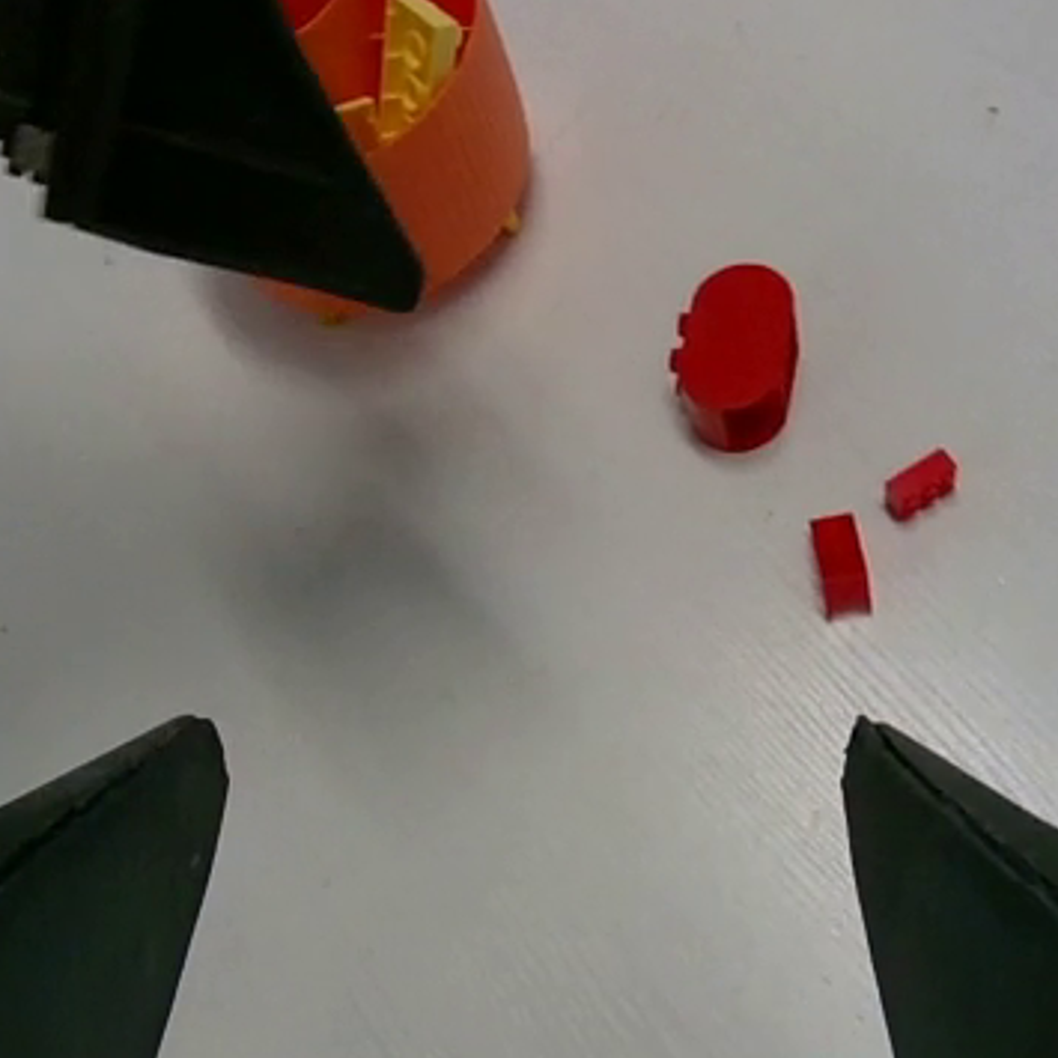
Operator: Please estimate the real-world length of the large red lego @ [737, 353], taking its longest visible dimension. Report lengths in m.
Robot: 0.069 m
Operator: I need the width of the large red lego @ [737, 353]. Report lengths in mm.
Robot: 45 mm
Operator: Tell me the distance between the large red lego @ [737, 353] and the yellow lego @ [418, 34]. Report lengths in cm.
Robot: 16.3 cm
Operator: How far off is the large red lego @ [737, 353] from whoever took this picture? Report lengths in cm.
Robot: 42.2 cm
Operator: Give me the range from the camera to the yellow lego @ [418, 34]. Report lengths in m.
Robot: 0.419 m
